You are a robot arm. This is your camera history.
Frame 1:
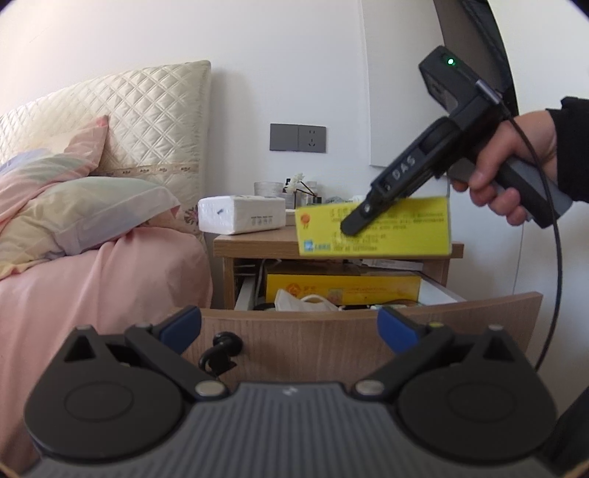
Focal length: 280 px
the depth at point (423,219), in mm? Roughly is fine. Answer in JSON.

{"estimate_mm": 210}

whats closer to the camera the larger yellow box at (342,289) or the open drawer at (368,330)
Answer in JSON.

{"estimate": "open drawer"}

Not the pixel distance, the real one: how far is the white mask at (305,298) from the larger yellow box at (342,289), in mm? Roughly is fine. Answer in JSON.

{"estimate_mm": 62}

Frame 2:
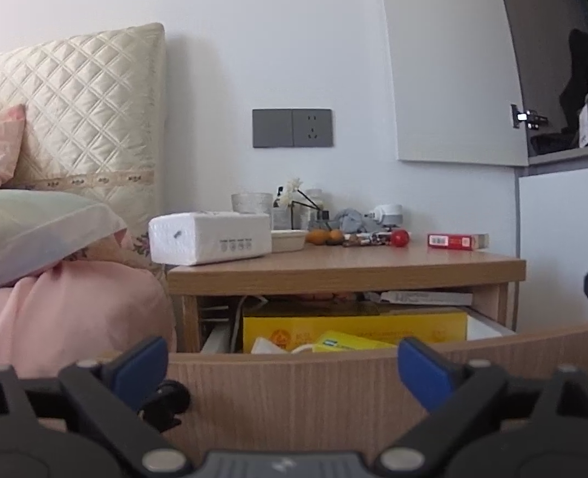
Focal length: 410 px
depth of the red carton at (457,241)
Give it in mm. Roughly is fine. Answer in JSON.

{"estimate_mm": 553}

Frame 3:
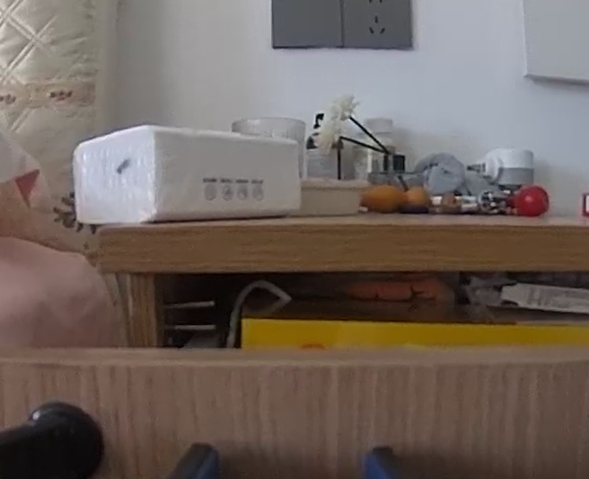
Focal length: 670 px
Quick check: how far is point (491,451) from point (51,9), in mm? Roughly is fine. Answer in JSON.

{"estimate_mm": 650}

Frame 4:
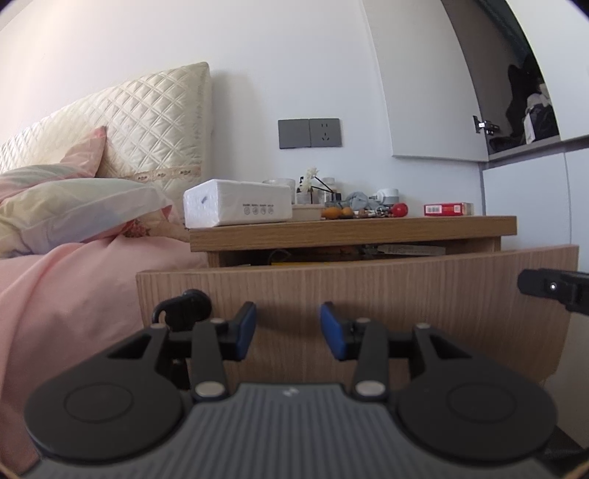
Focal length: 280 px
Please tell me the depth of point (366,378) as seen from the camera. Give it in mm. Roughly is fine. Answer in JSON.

{"estimate_mm": 64}

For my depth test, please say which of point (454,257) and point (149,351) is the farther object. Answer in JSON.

{"estimate": "point (454,257)"}

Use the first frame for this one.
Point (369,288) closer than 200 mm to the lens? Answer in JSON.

{"estimate": false}

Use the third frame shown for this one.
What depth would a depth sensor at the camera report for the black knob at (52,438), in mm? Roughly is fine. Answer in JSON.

{"estimate_mm": 144}

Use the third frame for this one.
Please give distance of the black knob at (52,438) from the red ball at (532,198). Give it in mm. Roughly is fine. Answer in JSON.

{"estimate_mm": 503}

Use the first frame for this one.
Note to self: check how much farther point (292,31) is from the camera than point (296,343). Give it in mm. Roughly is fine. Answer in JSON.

{"estimate_mm": 500}

